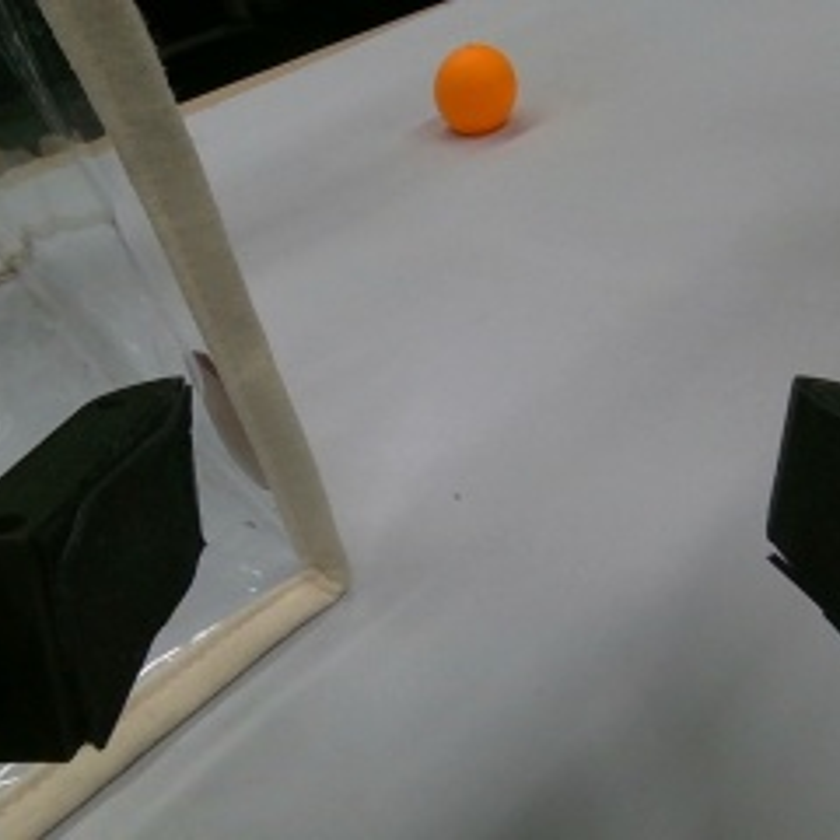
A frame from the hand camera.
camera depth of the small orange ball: 35.1 centimeters.
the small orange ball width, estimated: 3.8 centimeters.
